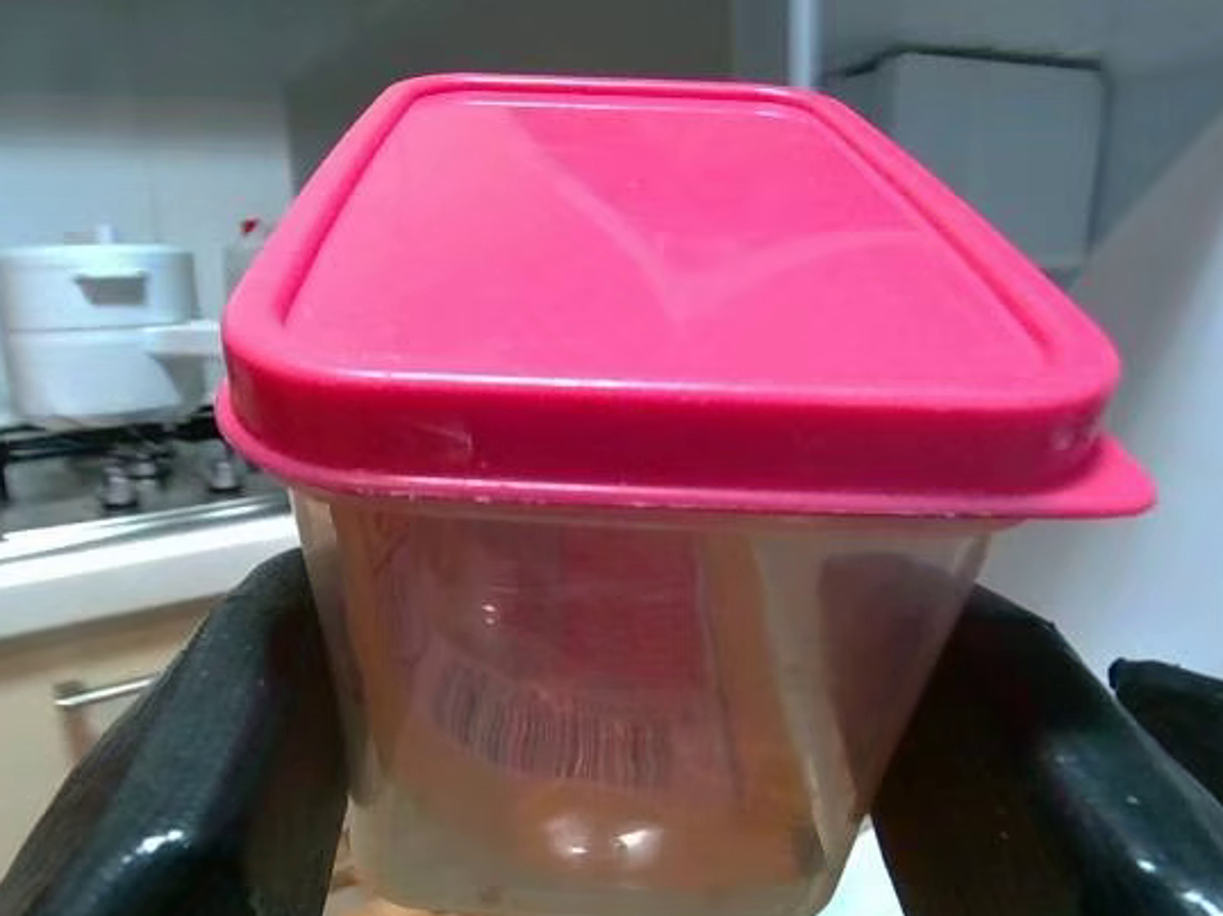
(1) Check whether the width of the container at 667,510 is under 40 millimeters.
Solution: no
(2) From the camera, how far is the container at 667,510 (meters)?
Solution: 0.058 meters
